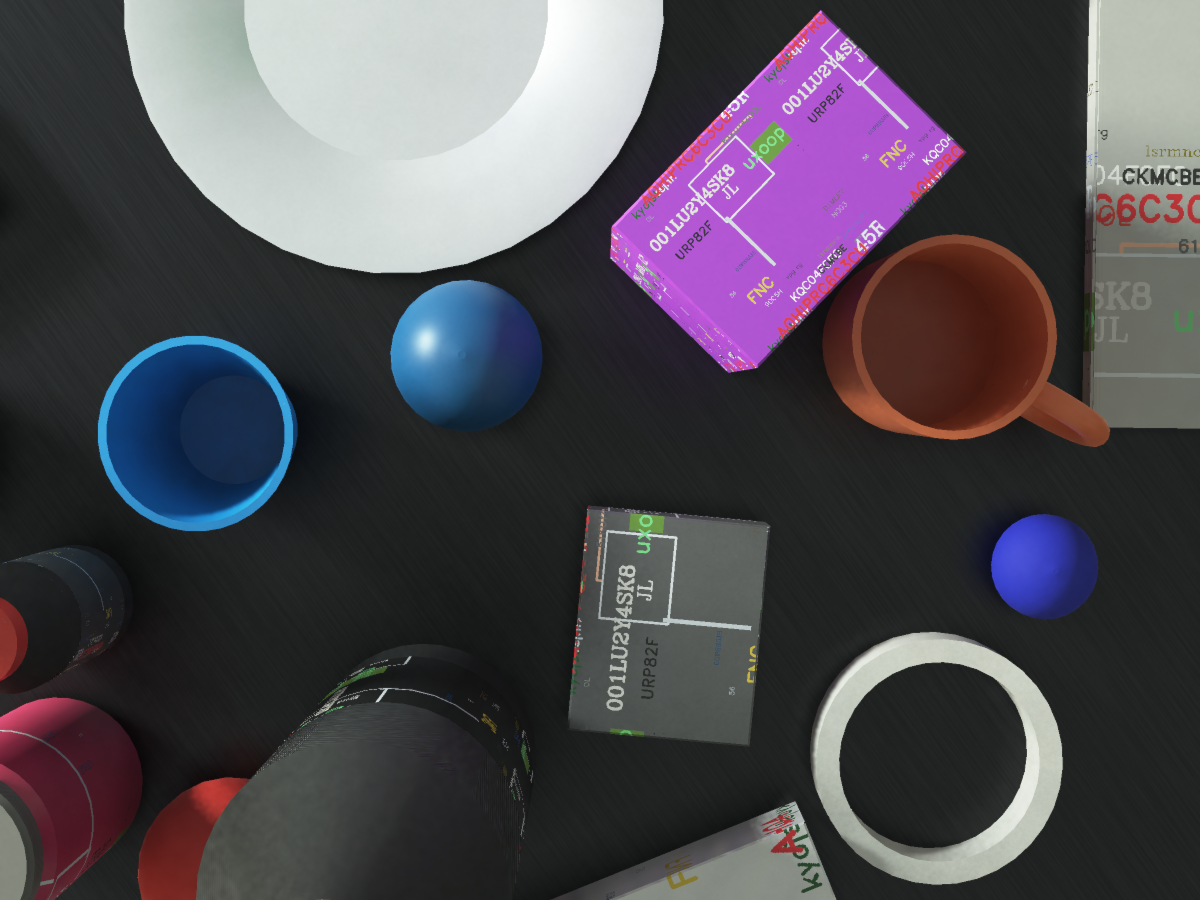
**please estimate depth for the cup seen at (196,433)**
81.7cm.

**How far back from the lens is the ball seen at (466,355)?**
76.3cm.

**Find the distance between the box seen at (668,626) and the camera.**
79.5cm.

